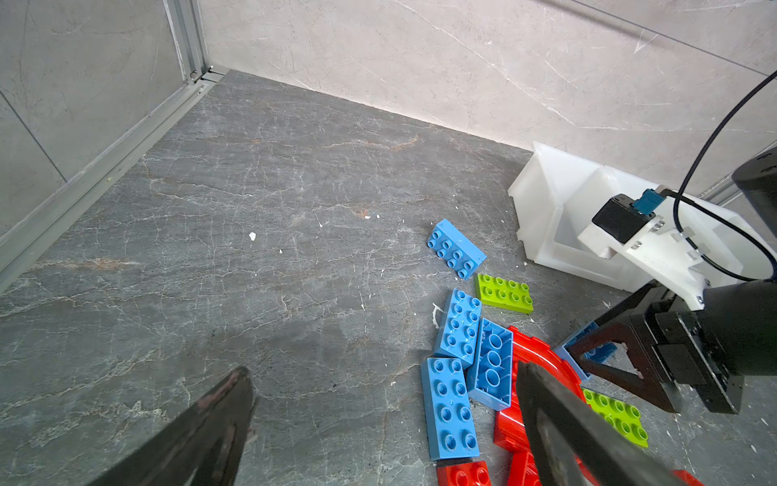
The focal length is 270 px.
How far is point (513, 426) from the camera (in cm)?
22.3
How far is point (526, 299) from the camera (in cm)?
31.0
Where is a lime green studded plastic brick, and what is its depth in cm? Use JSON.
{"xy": [621, 414], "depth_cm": 25.3}
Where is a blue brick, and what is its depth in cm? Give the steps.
Pixel: (454, 248)
Endpoints: (433, 230), (476, 269)
Size in pixels = √((476 − 433)² + (269 − 230)²) = 58 px
Actual size ≈ 6.3 cm
Distance = focal length × actual size ÷ size in pixels = 270 × 6.3 ÷ 58 = 29.3 cm
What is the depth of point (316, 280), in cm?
27.1
